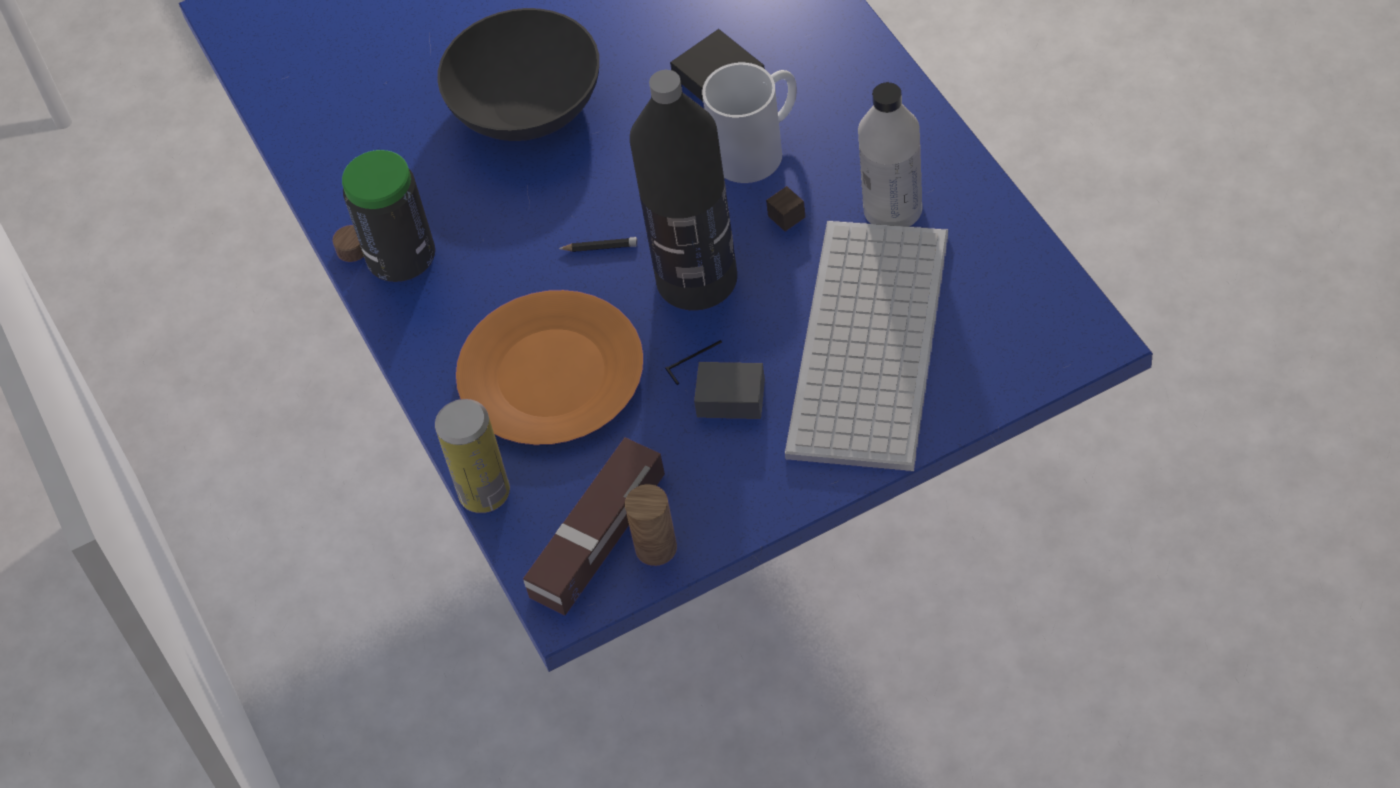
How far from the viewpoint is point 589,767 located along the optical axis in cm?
315.6

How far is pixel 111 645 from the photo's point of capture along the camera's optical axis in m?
3.34

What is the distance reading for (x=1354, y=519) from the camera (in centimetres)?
325.5

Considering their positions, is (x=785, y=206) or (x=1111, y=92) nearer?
(x=785, y=206)

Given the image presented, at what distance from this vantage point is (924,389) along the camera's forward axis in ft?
8.00

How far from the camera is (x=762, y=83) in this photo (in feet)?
8.52

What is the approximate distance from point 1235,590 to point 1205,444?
23.6 centimetres

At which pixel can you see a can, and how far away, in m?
(472, 455), 2.329 m

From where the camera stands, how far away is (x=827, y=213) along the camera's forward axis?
2.60 metres

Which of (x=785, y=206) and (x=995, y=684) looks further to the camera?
(x=995, y=684)

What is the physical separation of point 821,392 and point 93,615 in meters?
1.38

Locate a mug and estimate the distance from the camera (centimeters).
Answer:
(748, 118), 254.6 centimeters

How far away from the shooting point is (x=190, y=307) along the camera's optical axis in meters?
3.67

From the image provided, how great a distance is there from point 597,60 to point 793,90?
0.23m

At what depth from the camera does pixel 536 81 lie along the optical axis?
274.3 cm

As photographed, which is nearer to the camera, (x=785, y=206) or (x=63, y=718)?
(x=785, y=206)

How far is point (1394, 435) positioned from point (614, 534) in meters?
1.42

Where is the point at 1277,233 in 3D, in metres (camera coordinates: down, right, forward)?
(-0.237, 0.854, 3.543)

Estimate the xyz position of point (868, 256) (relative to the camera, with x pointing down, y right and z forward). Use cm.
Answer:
(-14.6, 17.8, 253.5)
